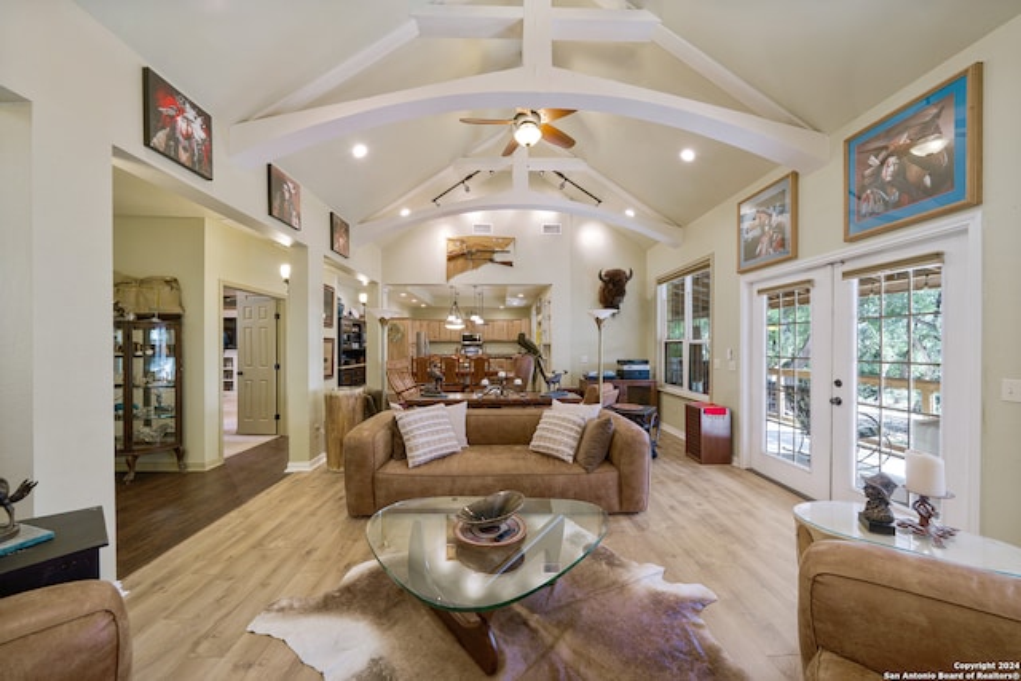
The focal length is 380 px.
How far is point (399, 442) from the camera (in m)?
3.017
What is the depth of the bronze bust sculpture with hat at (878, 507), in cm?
157.3
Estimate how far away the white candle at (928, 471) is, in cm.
147.2
